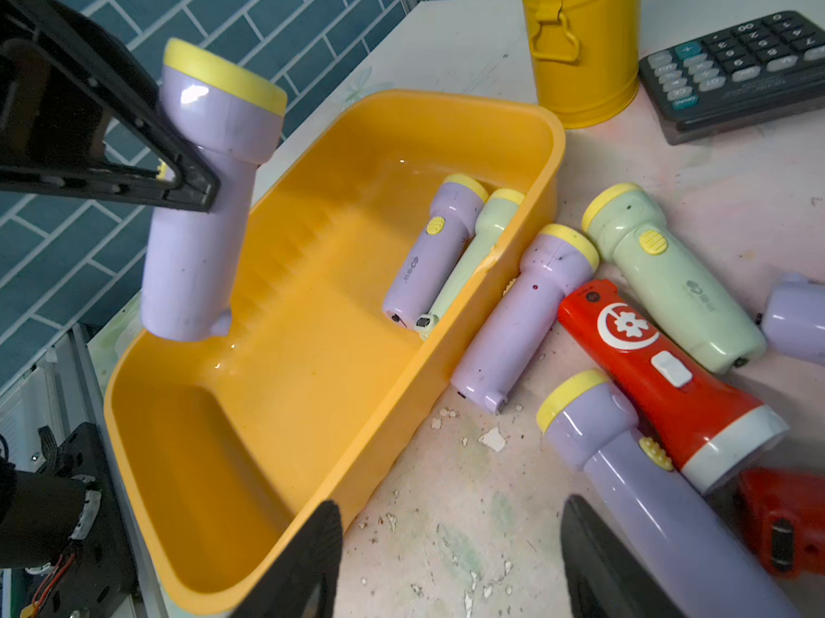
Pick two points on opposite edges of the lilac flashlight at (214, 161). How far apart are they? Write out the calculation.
True size ≈ 11.9 cm
Endpoints: (190, 342), (228, 60)
Apparent size = √((228 − 190)² + (342 − 60)²) = 285 px
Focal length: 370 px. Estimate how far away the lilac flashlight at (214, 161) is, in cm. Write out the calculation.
Distance from the camera = focal length × true size / apparent size = 370 × 11.9 / 285 = 15.4 cm
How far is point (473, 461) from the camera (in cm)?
23.6
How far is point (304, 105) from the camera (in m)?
0.624
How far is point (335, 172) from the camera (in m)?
0.377
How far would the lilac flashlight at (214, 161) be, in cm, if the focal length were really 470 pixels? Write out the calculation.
Distance from the camera = focal length × true size / apparent size = 470 × 11.9 / 285 = 19.6 cm
